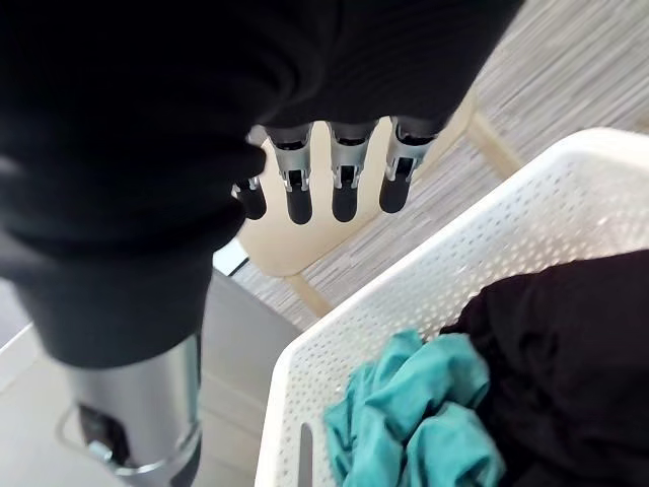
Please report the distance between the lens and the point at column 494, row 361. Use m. 0.251 metres
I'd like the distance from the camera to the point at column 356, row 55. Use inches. 2.5 inches
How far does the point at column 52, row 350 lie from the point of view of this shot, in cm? 6.4 centimetres
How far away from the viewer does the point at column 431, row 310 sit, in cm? 32.9 centimetres
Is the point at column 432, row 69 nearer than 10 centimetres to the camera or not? Yes
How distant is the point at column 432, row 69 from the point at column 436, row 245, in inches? 10.1 inches
